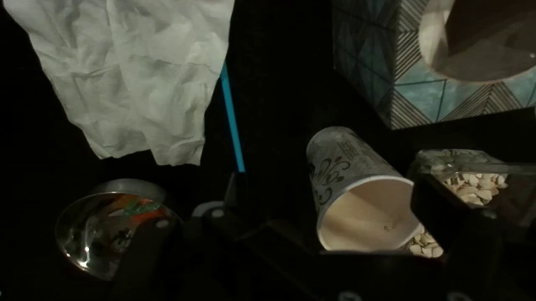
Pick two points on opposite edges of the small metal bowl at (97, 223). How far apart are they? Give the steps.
True span ≈ 10.9 cm
Opposite edges: (69, 259), (158, 186)
Span in the image = √((158 − 69)² + (259 − 186)²) = 115 px
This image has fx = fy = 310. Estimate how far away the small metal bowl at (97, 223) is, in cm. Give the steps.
Depth = focal length × true span / span in the image = 310 × 10.9 / 115 = 29.4 cm
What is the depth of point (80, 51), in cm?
25.7
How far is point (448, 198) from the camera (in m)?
0.128
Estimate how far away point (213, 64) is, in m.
0.266
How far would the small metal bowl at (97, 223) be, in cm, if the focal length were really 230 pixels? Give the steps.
Depth = focal length × true span / span in the image = 230 × 10.9 / 115 = 21.8 cm
